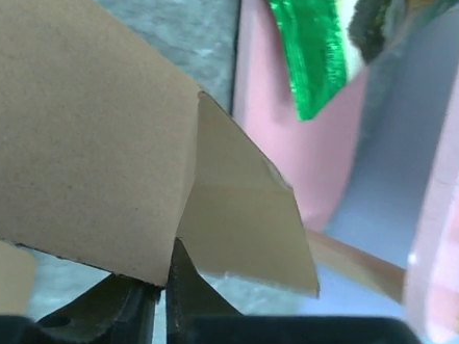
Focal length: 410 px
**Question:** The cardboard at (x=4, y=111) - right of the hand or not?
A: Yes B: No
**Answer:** B

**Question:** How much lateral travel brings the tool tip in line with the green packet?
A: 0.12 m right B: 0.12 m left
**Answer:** A

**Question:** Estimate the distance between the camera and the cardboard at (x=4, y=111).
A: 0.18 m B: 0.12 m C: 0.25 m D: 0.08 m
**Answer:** D

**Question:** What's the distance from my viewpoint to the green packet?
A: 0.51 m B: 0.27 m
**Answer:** B

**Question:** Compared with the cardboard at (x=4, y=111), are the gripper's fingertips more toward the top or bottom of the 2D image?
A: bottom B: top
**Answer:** A

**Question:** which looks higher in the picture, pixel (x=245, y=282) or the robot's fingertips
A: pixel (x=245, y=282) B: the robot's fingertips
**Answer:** B

